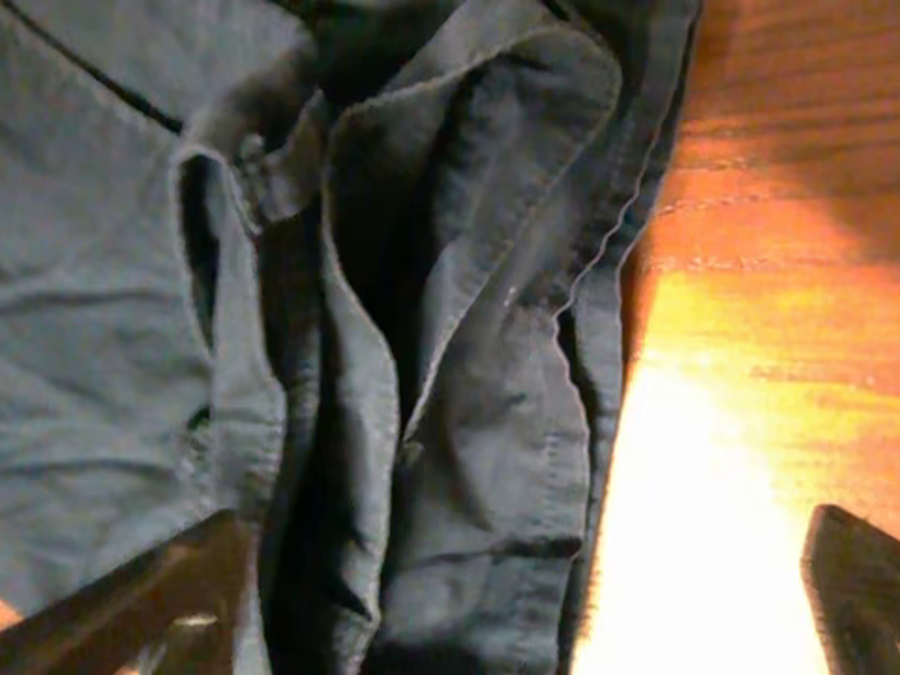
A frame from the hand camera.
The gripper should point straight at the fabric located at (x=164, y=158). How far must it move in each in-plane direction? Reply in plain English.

Lining up the fingers on the fabric means moving them 138 mm left and 37 mm up.

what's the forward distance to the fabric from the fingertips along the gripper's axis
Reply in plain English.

Moving straight along its axis, the tool tip reaches the level of the fabric after 164 mm.

